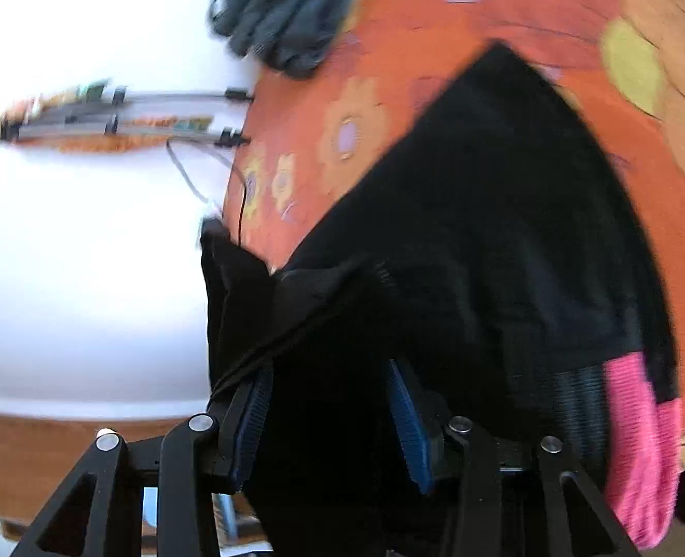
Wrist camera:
the surface at <79, 197> vs the surface at <525, 348> farther - The surface at <79, 197>.
closest between the surface at <559, 186> and the surface at <205, 403> - The surface at <559, 186>.
foreground pick, the surface at <104, 442> vs the surface at <274, 123> - The surface at <104, 442>.
the surface at <274, 123> / the surface at <574, 249> distance - 39.6 cm.
measured depth of the surface at <574, 249> - 7.7 cm.
spatial distance the surface at <205, 403> to the surface at <525, 348> - 211.4 cm.
